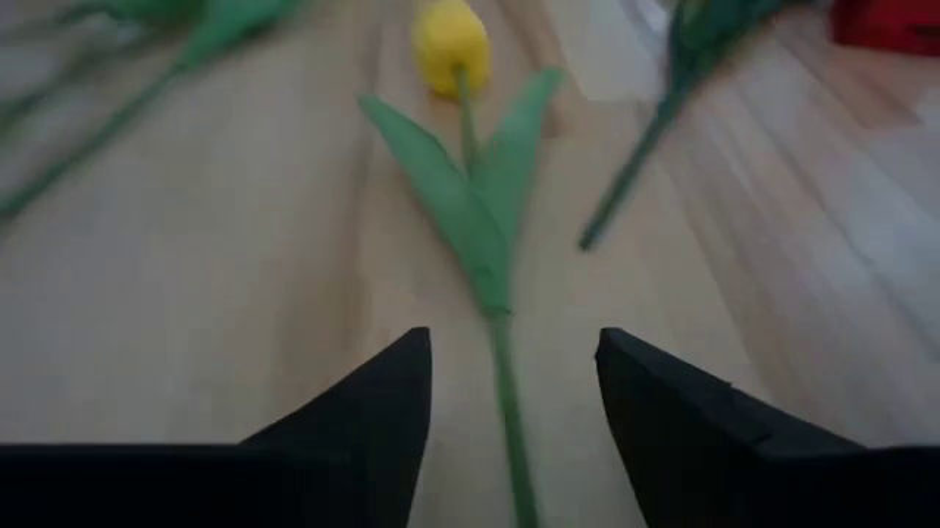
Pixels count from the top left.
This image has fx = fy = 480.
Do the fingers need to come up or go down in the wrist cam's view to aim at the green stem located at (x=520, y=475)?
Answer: Down
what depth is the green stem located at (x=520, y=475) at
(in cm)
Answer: Approx. 11.5 cm
